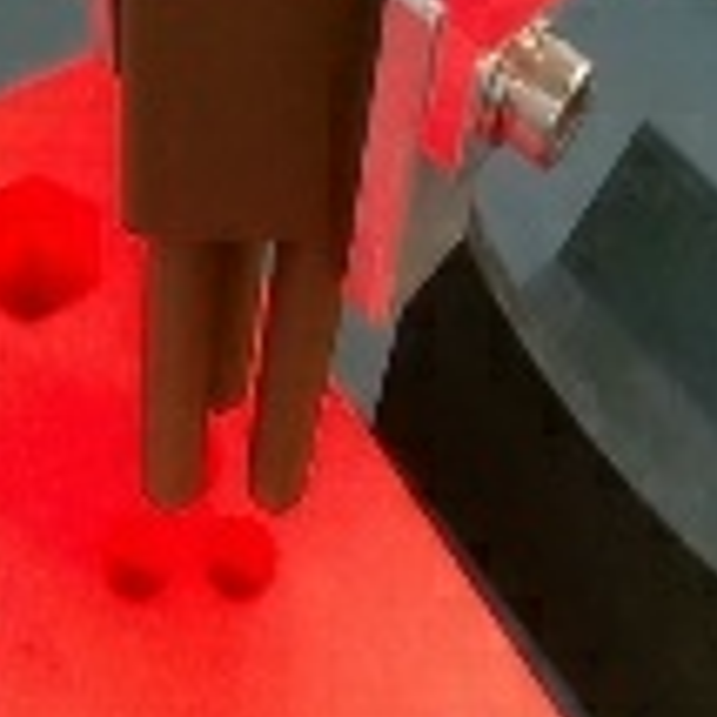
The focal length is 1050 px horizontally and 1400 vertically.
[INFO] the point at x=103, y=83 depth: 26.5 centimeters
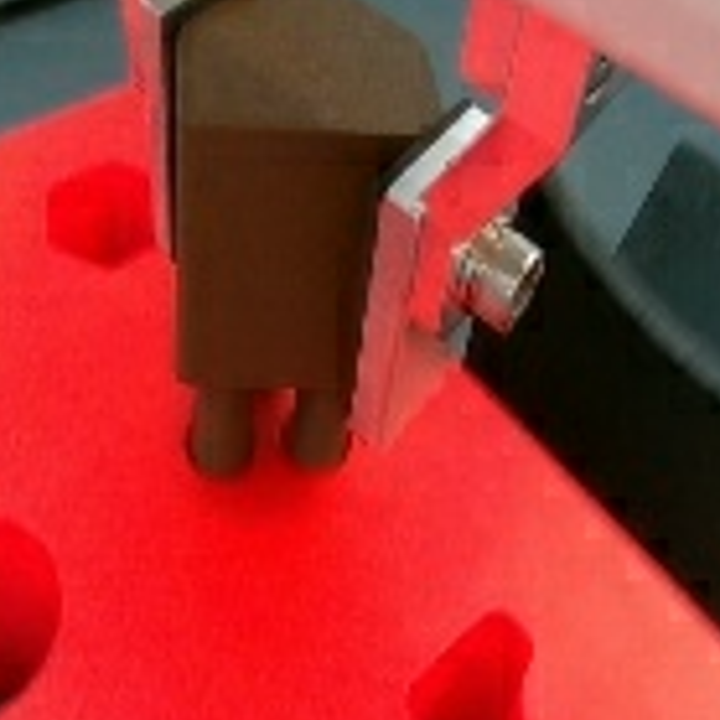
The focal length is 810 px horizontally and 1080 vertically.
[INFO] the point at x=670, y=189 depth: 28.3 centimeters
